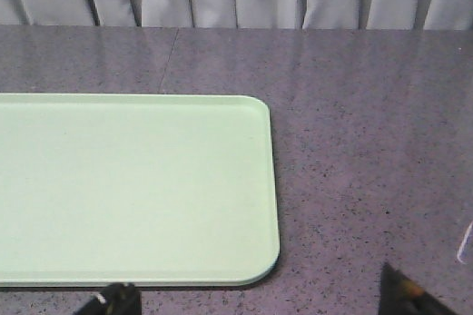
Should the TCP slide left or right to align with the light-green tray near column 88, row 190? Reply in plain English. Measured against the claw, the light-green tray near column 88, row 190 lies left.
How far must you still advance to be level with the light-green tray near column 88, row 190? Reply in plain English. The approach depth from the fingertips to the light-green tray near column 88, row 190 is about 28cm.
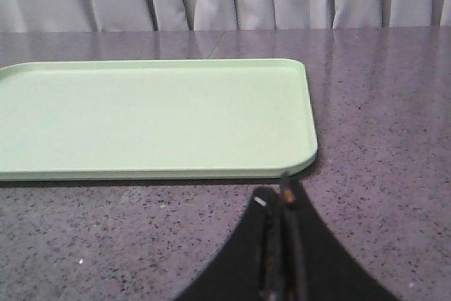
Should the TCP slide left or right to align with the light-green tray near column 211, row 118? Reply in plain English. Measured against the claw, the light-green tray near column 211, row 118 lies left.
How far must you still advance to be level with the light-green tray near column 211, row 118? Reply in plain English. The approach depth from the fingertips to the light-green tray near column 211, row 118 is about 27cm.
